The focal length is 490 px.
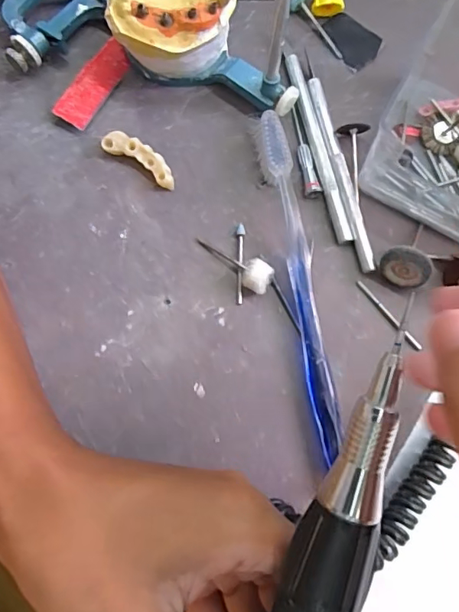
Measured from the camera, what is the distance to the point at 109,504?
17.7 cm

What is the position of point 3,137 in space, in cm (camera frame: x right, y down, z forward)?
(-12.8, -9.6, 26.5)

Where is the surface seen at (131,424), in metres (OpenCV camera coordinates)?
(-0.047, 0.056, 0.239)

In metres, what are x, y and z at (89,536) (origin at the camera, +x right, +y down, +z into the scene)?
(-0.048, 0.077, 0.171)

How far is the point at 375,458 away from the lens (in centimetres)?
16.3

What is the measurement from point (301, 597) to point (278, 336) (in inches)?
4.60

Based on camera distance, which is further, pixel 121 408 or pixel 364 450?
pixel 121 408

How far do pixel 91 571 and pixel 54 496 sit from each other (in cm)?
2.8

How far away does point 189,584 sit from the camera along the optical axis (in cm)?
17.4

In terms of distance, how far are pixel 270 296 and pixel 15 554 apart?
154 millimetres

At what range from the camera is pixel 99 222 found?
25.8 centimetres

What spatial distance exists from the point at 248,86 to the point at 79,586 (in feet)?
0.785

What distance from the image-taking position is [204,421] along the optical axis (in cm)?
24.1

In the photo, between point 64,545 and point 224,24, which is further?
point 224,24

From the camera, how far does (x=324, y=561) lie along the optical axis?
0.530 ft

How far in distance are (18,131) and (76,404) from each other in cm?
15.5

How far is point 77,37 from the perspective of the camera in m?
0.279

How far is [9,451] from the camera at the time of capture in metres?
0.181

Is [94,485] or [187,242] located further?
[187,242]

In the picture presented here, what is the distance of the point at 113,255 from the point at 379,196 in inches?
5.75

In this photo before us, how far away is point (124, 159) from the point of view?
0.865 ft
